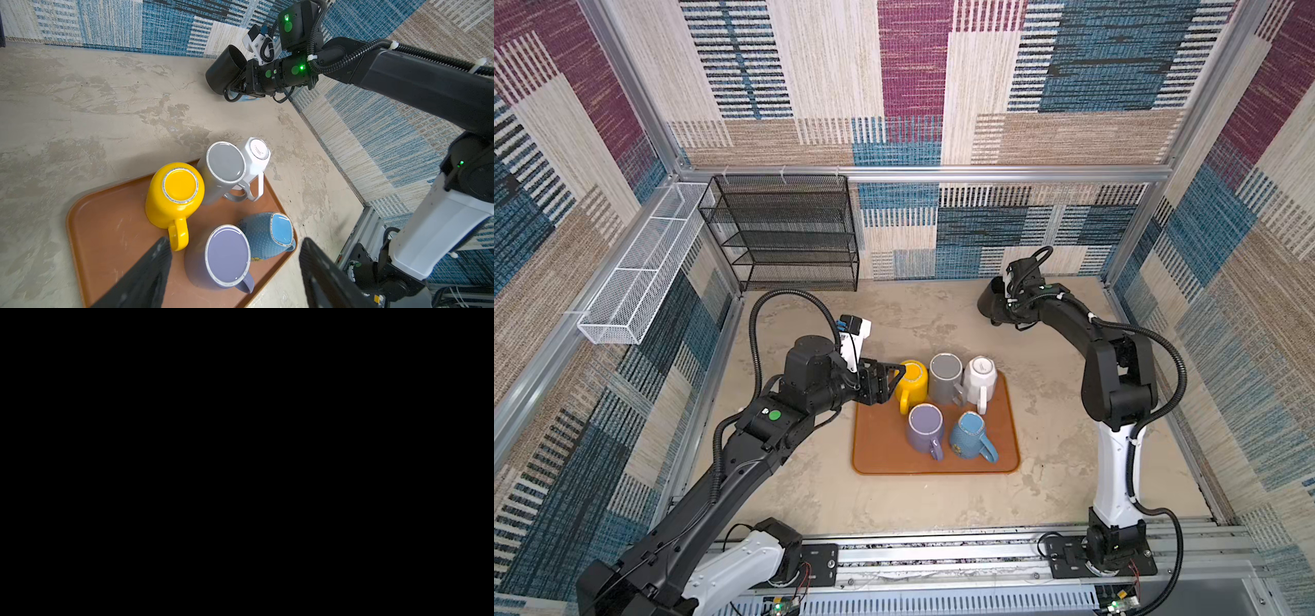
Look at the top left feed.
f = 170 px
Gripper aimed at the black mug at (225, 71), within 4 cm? no
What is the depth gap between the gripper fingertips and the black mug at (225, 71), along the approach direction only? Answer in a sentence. The black mug at (225, 71) is 41.9 cm ahead.
